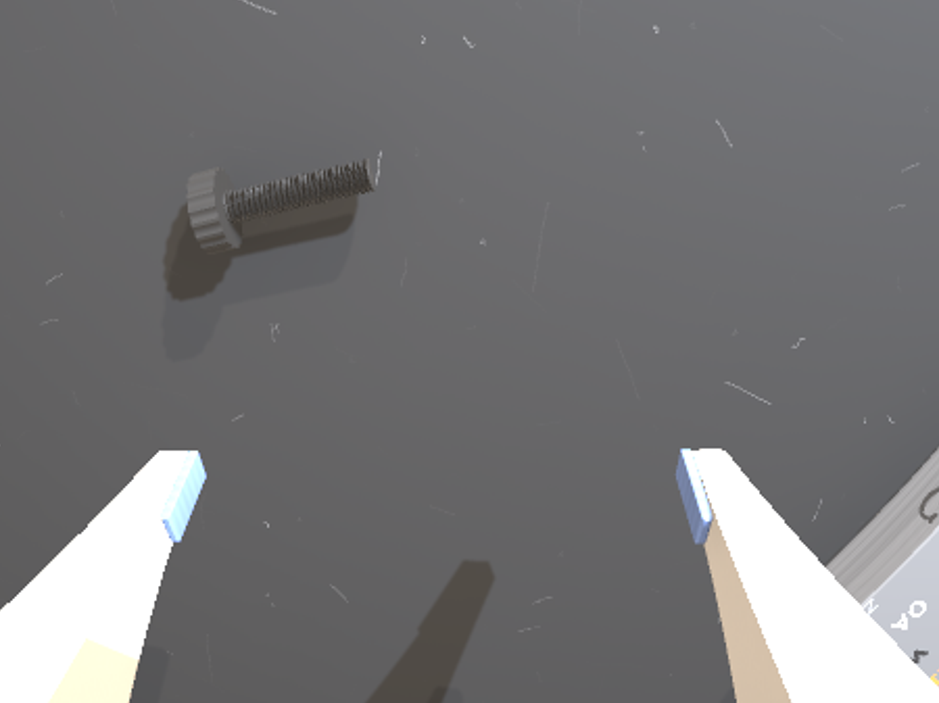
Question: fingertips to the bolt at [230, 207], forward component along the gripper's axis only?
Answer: 0.045 m

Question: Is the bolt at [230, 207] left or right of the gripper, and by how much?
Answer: Left: 0.047 m

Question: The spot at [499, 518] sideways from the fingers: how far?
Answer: Right: 0.014 m

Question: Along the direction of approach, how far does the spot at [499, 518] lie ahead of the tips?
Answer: 0.040 m

